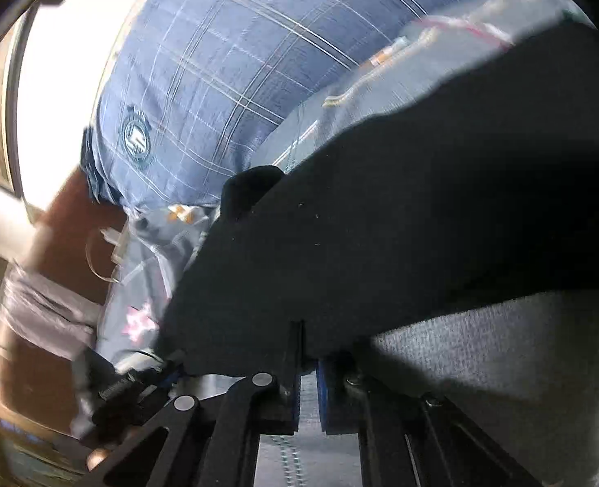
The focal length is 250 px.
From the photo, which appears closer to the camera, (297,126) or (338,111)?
(338,111)

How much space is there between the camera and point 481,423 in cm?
5.7

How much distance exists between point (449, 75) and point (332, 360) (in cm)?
18.6

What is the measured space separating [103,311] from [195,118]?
0.541 m

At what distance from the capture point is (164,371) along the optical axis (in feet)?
0.753

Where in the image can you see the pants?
(382, 221)

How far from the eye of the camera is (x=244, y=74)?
34.9 cm

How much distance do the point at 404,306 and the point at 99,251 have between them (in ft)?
2.684

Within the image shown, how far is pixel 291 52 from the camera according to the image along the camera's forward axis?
31.3cm

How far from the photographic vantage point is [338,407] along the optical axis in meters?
0.069

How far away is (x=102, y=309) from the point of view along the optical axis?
0.525 metres

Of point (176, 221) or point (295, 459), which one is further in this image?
point (176, 221)

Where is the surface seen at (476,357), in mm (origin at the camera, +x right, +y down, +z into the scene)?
(68, 42, 72)

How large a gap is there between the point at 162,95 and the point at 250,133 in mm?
218

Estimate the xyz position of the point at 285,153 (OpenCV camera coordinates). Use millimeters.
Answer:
(-17, -109, 292)

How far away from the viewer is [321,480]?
3.59 inches

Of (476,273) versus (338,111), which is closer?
(476,273)

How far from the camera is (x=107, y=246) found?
613 millimetres
